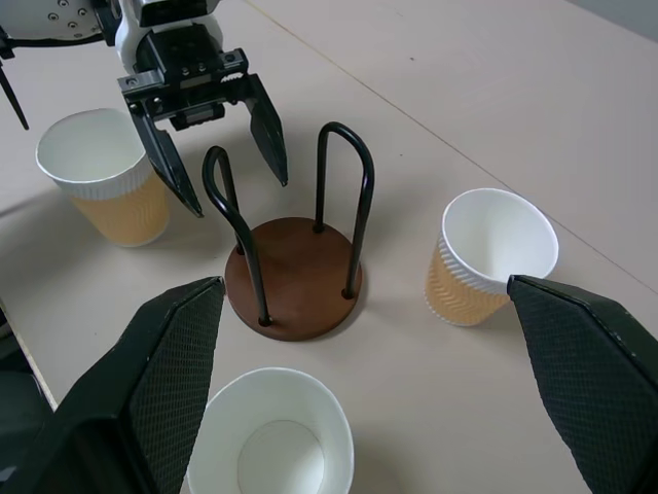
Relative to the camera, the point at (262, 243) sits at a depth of thirty-two centimetres.
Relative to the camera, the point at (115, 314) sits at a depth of twenty-nine centimetres.
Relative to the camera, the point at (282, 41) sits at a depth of fifty centimetres.
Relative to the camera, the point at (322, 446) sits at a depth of twenty-five centimetres.
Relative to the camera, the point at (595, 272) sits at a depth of thirty-four centimetres.
